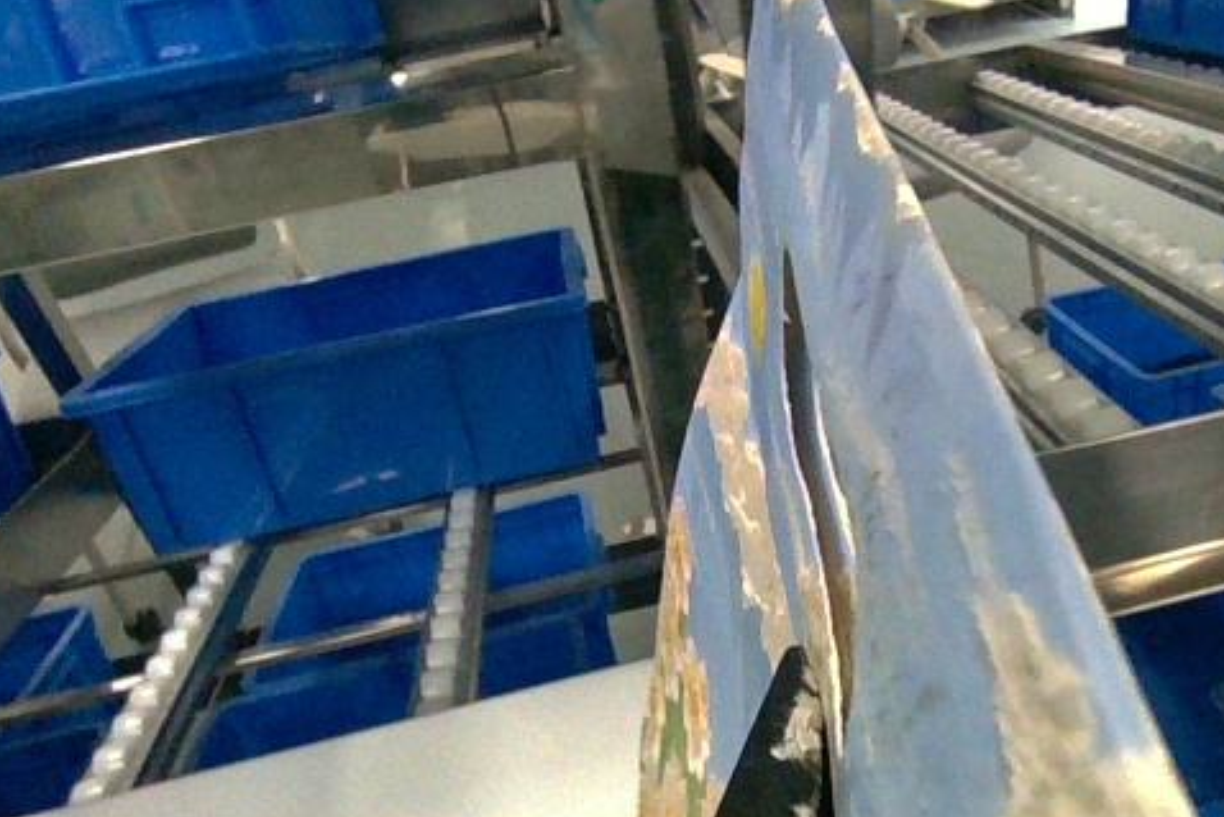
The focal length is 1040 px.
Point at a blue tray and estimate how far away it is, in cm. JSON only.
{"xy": [254, 444], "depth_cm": 90.8}
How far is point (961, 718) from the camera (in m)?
0.069
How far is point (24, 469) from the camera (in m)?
1.113
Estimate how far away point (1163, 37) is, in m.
1.053
